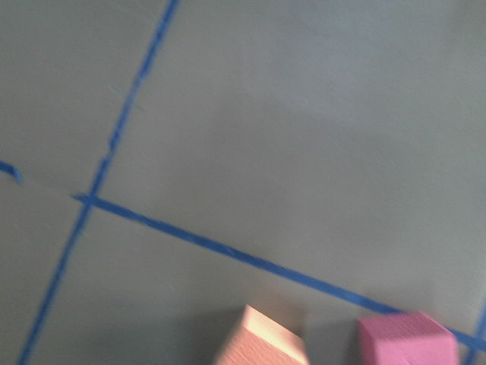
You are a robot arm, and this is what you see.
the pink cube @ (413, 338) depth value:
27.3 cm.
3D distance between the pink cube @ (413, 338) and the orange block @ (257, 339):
12.1 cm.
